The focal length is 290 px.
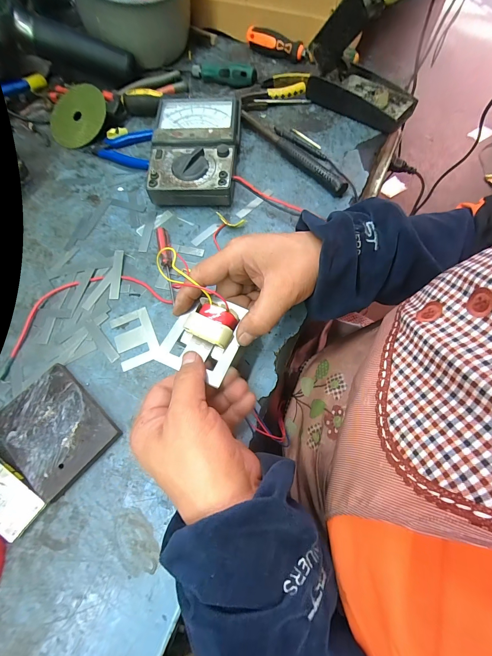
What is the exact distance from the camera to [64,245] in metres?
0.38

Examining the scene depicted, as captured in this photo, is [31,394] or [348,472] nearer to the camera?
[348,472]

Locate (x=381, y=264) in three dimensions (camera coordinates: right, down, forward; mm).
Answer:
(130, -61, 275)

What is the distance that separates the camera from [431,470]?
14.7cm

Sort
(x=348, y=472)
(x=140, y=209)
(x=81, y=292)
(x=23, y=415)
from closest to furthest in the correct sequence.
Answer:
(x=348, y=472) < (x=23, y=415) < (x=81, y=292) < (x=140, y=209)

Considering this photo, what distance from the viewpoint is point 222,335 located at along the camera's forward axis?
25.7 centimetres

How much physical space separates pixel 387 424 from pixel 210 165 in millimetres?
357

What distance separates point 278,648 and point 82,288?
367mm

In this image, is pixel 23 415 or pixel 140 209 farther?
pixel 140 209

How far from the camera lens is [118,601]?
233 mm

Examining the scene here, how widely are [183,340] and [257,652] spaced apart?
210 millimetres

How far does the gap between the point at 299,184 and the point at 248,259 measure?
8.91 inches

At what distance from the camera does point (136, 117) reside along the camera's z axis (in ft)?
1.58

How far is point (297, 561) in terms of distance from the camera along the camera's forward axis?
175 millimetres

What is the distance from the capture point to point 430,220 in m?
0.31

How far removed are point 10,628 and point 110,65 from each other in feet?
2.40

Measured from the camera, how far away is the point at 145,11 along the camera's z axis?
0.46 metres

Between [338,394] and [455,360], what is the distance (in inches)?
5.81

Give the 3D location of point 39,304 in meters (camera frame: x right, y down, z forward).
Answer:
(-0.246, -0.028, 0.343)

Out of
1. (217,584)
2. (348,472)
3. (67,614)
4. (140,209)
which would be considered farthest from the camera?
(140,209)

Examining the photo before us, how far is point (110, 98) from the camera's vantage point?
458mm

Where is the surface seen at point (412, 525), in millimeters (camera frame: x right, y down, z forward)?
(80, 95, 138)

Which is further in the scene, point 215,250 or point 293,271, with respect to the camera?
point 215,250
